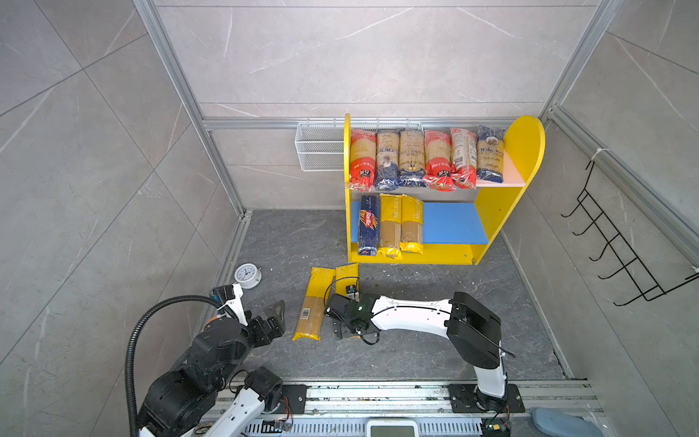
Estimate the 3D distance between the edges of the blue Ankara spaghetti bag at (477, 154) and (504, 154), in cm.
7.9
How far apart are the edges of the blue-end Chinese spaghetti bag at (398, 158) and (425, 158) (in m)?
0.07
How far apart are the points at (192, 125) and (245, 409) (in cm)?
88.3
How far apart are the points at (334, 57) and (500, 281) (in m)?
0.96
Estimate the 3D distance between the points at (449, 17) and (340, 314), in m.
0.84
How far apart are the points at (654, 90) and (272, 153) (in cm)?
110.0
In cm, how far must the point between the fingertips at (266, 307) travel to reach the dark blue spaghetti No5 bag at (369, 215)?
48.1
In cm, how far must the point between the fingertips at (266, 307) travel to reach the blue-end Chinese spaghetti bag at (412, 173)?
50.2
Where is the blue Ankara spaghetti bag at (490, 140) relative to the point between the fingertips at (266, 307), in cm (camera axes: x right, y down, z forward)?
63.4, -46.6, 18.0
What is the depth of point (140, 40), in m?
0.69
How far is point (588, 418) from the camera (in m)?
0.73
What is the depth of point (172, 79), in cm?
80.6
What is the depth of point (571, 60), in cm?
79.3
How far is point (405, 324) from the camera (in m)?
0.56
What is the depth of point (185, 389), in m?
0.40
